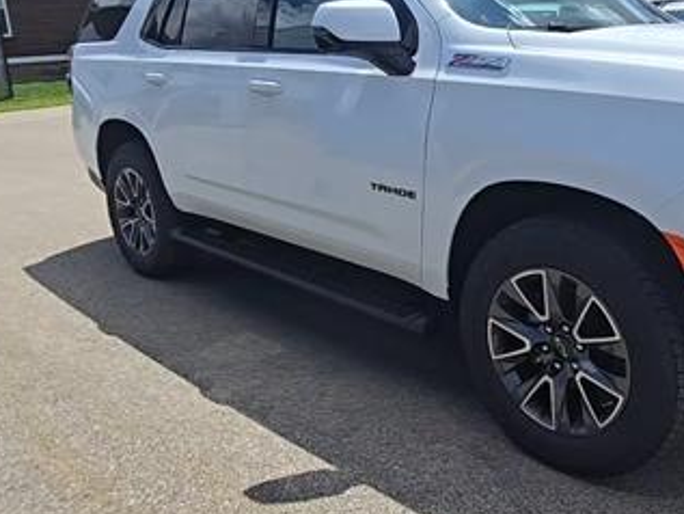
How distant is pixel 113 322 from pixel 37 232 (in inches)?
101

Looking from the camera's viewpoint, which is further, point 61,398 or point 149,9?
point 149,9

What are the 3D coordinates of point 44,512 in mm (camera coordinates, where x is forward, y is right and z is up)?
(2745, -980, -851)

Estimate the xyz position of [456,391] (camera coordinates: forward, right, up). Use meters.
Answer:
(3.24, 0.51, -0.59)

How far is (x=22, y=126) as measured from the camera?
14405 millimetres

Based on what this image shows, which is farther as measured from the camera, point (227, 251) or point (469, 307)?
point (227, 251)

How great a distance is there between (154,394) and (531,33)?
228 cm

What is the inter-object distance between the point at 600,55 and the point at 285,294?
2.75 meters

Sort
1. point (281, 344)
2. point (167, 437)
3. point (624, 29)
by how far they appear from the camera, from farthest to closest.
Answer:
point (281, 344)
point (167, 437)
point (624, 29)

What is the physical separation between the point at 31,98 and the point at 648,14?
1880cm

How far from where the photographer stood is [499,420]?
277 centimetres

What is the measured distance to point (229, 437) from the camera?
10.2 ft

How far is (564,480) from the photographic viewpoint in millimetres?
2539

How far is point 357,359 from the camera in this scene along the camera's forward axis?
12.0ft

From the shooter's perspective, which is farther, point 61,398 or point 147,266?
point 147,266

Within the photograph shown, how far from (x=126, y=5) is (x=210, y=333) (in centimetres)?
225

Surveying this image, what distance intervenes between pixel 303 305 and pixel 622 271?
97.1 inches

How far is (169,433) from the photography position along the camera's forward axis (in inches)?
125

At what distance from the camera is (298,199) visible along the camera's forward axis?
343 centimetres

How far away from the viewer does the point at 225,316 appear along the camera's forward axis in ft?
14.2

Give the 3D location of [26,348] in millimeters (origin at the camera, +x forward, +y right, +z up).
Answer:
(4198, -1615, -463)

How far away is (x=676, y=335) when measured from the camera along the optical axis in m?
2.13

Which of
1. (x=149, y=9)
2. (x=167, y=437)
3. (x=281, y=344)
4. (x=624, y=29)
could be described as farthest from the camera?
(x=149, y=9)
